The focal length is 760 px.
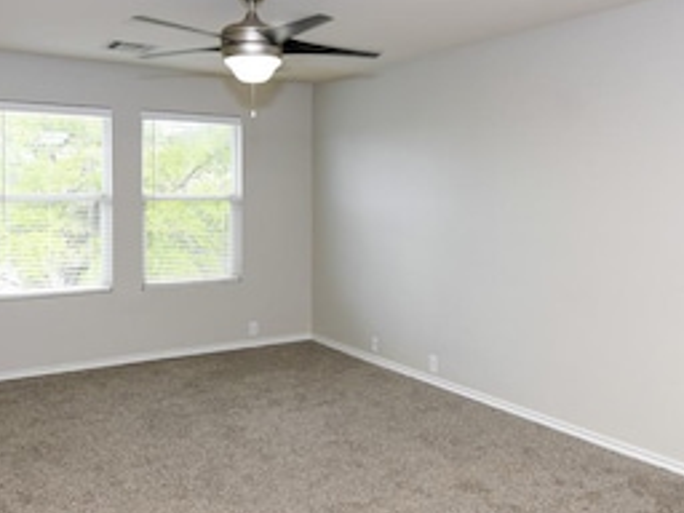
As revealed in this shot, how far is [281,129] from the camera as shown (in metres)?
6.98

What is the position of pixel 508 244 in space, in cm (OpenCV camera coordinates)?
(111, -9, 507)

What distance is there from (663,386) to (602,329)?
0.47 meters

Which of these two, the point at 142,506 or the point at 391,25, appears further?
the point at 391,25

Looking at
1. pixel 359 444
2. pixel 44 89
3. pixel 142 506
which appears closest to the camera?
pixel 142 506

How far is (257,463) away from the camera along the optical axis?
13.9 feet

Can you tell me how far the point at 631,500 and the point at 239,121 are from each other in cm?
450

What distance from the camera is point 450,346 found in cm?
565

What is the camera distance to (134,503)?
3.70 meters

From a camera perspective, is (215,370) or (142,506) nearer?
(142,506)

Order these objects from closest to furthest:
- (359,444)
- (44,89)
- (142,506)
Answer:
(142,506), (359,444), (44,89)

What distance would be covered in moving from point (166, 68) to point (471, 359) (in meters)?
3.28

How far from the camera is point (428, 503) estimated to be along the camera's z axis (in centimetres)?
371

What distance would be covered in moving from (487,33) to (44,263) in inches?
149

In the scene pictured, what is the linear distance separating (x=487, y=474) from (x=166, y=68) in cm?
395

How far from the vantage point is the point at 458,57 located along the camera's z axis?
5430 mm

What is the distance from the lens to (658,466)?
417 cm

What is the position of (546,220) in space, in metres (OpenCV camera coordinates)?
(1.29, -0.24, 4.78)

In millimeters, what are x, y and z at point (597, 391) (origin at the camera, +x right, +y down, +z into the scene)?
(1498, 779, 4535)

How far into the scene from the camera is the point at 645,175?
4.15 meters

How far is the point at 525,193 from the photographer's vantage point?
16.2 feet

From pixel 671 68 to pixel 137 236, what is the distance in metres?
4.24
